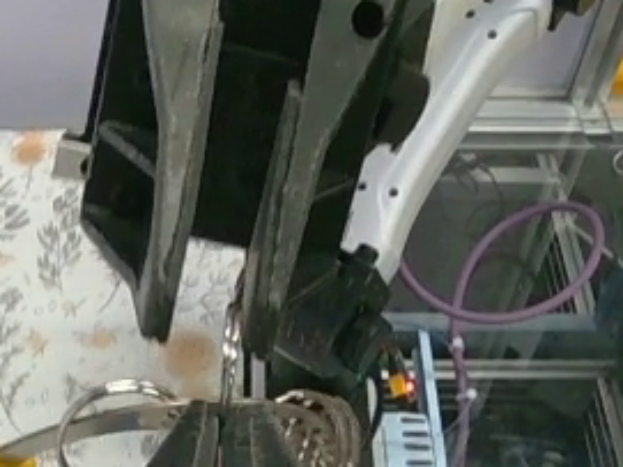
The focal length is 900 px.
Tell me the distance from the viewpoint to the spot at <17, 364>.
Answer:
I'd estimate 24.7 in.
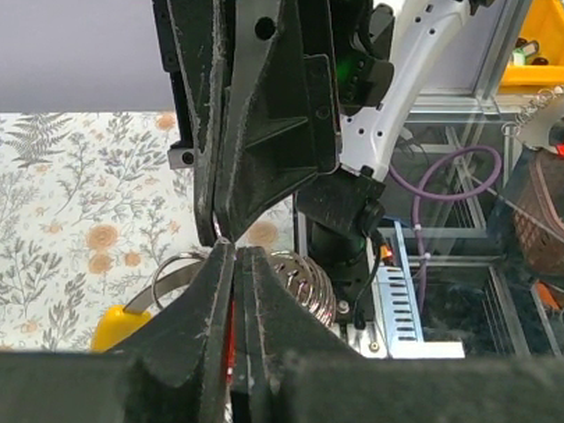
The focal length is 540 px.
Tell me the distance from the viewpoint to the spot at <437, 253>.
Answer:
I'd estimate 26.5 in.
